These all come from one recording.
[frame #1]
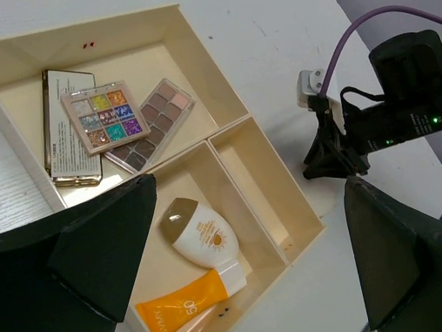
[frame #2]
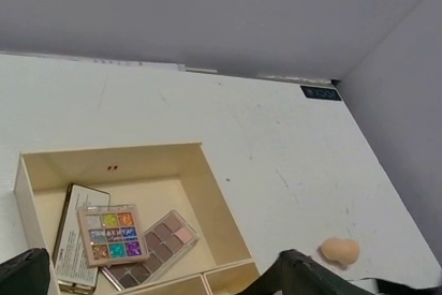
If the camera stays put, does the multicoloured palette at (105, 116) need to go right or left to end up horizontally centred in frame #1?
right
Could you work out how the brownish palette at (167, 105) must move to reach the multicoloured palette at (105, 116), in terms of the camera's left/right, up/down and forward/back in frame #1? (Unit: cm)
left: 5.2 / down: 1.8 / back: 6.0
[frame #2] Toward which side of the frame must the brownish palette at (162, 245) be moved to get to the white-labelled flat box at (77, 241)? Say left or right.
left
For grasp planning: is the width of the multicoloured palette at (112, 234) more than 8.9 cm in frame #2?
No.
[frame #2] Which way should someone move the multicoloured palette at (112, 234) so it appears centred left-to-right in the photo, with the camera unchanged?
right
